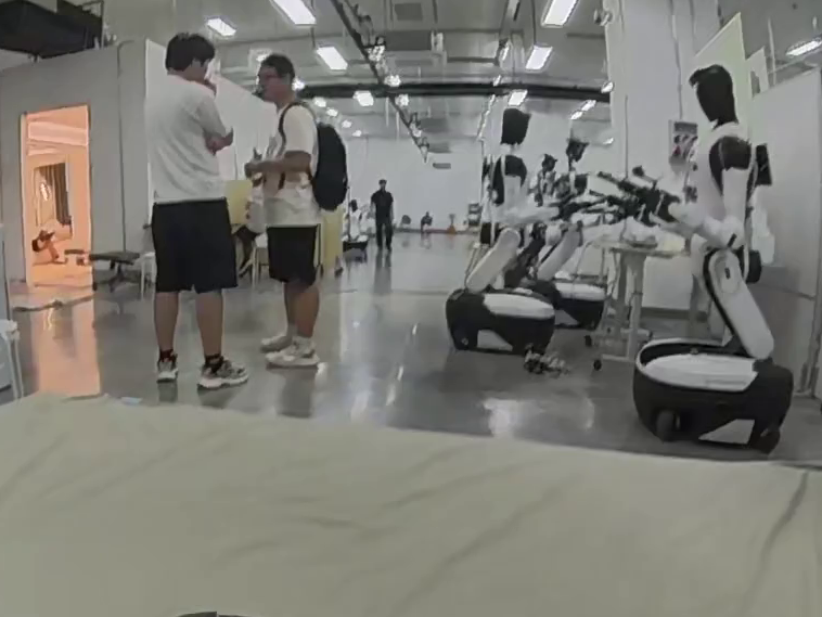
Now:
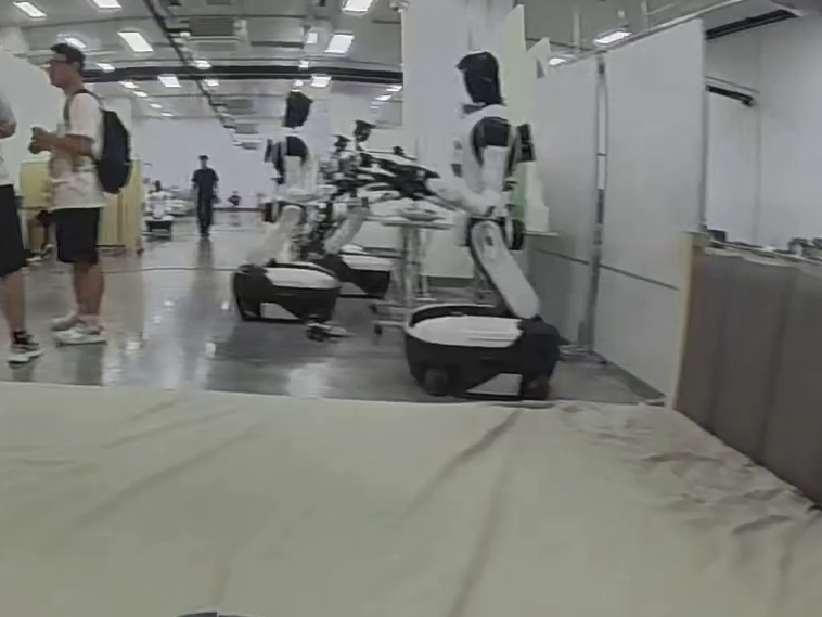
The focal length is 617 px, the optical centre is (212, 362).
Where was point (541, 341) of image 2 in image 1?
[777, 385]
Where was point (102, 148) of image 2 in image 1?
[318, 163]
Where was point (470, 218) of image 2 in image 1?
[708, 247]
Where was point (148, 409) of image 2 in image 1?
[437, 458]
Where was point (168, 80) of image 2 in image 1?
[363, 98]
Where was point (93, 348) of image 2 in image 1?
[305, 372]
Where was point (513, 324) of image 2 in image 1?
[748, 365]
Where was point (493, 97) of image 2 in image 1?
[728, 114]
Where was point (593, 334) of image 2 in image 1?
[816, 377]
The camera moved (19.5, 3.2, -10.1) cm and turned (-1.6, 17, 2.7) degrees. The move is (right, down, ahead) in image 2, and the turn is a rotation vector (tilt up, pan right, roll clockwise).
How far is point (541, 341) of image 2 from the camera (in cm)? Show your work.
In image 1: (777, 385)
Lens distortion: too large to triangulate
Estimated depth: about 250.6 cm
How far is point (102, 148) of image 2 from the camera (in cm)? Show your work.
In image 1: (318, 163)
Lens distortion: too large to triangulate
Estimated depth: about 339.3 cm
